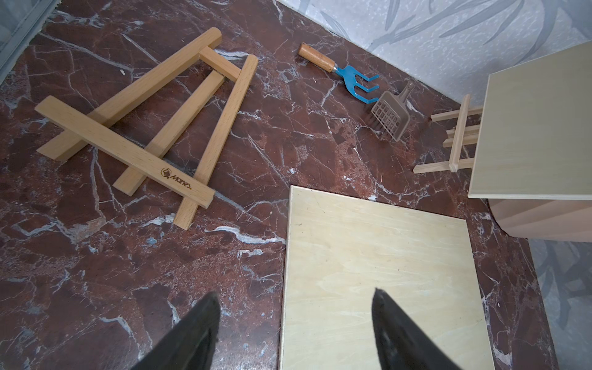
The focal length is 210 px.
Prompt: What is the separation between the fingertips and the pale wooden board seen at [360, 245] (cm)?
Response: 29.5

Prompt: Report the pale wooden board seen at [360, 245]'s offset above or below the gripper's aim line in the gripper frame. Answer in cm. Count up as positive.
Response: -16.6

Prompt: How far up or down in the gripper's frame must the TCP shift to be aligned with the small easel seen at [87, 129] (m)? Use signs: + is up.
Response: 0.037

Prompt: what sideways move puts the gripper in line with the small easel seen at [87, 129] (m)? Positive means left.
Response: 0.222

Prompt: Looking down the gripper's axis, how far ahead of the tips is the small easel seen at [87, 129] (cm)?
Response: 16.1

